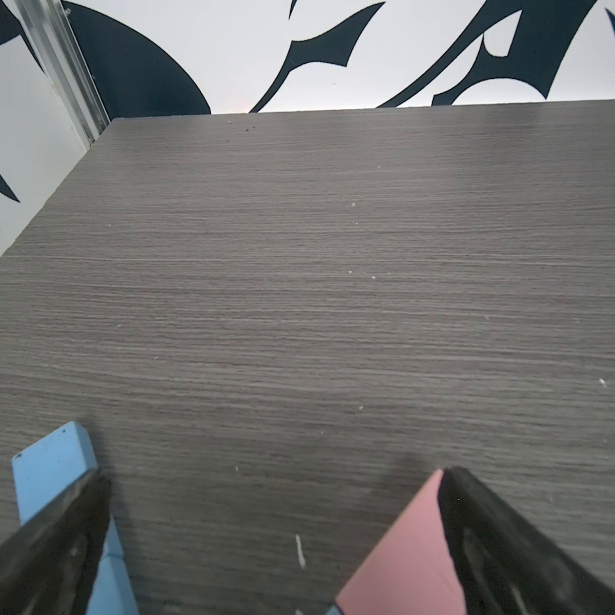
forward end effector travel left to the light blue block near (x=52, y=468) (centimeters): 3.9
alignment offset from the tool axis to the pink block near (x=406, y=549) (centimeters; use signs: + is right and down): 5.2, 5.1
fingertip-to-light blue block near (x=52, y=468) lateral offset (centimeters; use signs: + is right): -9.3
